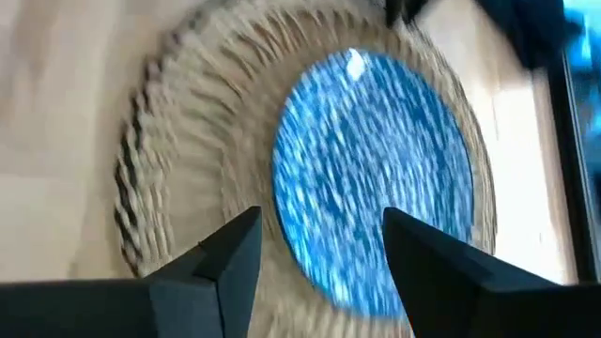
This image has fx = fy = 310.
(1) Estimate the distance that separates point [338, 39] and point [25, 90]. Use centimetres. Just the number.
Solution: 22.5
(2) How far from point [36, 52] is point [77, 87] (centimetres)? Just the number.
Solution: 2.6
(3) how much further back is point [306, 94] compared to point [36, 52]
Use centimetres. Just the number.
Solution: 7.6
